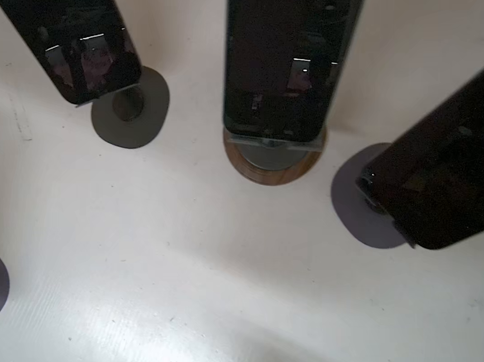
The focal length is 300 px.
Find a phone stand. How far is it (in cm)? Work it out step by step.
Pixel: (129, 113)
Edges: (99, 136), (168, 89)
Size in pixels = sqrt((168 - 99)**2 + (136 - 89)**2) = 83 px
Real size ~ 8.4 cm
Depth = focal length * real size / size in pixels = 300 * 8.4 / 83 = 30.4 cm
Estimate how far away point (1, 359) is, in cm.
31.2
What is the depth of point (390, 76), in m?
0.277
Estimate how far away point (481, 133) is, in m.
0.157
